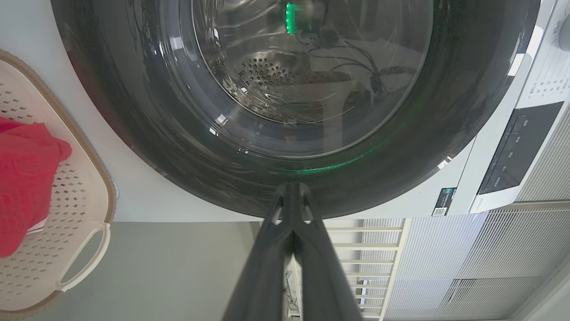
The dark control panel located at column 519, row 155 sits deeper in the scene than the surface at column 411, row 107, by 3 inches.
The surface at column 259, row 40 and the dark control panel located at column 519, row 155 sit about 18 inches from each other.
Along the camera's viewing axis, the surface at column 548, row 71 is 13 inches out.
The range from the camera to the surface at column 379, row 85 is 13 inches.
